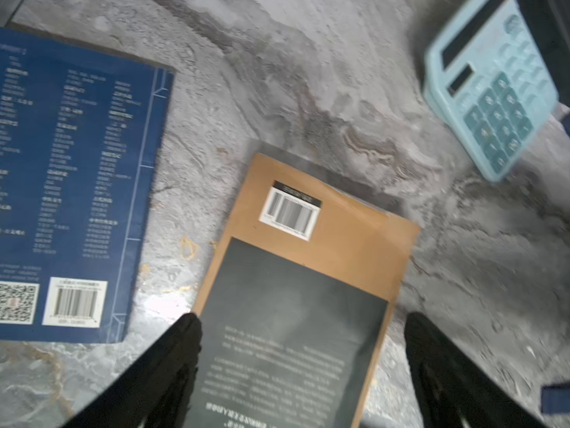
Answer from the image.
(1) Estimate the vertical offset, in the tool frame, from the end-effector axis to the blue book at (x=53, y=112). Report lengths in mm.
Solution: You'd move 51 mm up.
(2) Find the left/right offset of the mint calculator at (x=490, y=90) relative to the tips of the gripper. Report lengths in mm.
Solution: 164 mm to the right or so.
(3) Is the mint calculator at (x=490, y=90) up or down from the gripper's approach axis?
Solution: Shift up.
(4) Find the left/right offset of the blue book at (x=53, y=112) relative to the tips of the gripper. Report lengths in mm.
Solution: 171 mm to the left or so.
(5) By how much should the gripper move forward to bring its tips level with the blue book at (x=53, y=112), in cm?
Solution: Approximately 11.4 cm.
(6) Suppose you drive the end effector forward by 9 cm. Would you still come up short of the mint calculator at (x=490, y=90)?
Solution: yes
